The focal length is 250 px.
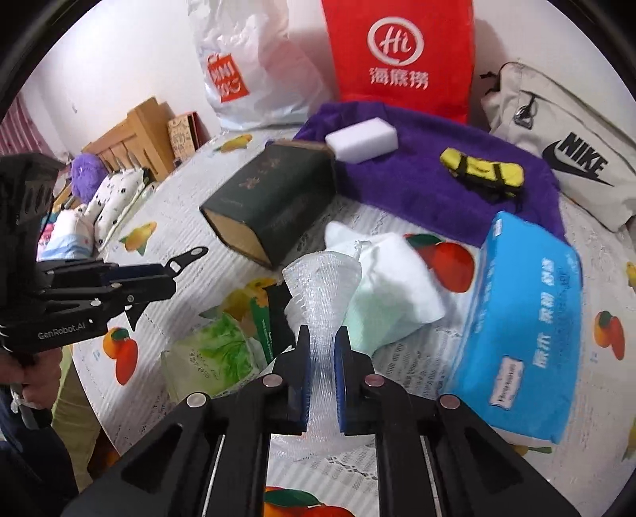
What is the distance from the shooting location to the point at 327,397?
0.327ft

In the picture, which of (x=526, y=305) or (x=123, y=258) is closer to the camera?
(x=526, y=305)

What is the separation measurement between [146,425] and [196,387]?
0.091m

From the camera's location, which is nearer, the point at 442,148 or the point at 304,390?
the point at 304,390

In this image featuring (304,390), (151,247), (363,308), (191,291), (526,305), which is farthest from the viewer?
(151,247)

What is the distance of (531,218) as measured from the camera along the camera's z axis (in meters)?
0.204

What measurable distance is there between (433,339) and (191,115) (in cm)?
89.7

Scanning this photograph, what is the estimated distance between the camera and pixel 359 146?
263 mm

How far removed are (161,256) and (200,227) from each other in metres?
0.064

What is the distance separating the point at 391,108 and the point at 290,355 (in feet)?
1.306

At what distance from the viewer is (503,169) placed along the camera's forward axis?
22.1cm

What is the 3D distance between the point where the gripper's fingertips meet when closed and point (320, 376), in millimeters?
28

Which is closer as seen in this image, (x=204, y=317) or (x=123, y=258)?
(x=204, y=317)

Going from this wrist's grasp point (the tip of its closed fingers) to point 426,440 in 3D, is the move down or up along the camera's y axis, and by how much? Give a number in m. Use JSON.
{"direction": "down", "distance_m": 0.020}

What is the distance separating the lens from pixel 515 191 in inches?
7.88

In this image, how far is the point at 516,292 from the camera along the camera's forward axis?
11.5 cm

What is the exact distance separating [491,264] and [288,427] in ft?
0.505

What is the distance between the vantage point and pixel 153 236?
0.939 ft

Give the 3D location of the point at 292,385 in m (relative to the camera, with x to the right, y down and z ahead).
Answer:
(-0.011, 0.039, 0.077)

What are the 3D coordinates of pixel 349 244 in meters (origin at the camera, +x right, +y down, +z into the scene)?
(0.020, -0.020, 0.186)

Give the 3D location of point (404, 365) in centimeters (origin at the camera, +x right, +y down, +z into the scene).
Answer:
(5.8, 6.8, 15.9)

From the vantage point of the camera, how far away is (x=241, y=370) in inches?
5.91

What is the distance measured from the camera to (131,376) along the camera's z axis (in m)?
0.175

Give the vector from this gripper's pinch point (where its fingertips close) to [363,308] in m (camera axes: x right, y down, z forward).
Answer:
(0.025, -0.011, 0.031)

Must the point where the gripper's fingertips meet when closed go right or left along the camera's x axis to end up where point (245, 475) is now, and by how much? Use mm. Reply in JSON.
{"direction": "left", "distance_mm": 19}

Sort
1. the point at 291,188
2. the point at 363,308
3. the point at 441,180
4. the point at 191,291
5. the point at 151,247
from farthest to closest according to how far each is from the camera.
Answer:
the point at 151,247, the point at 441,180, the point at 191,291, the point at 291,188, the point at 363,308

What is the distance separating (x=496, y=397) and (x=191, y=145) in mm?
943
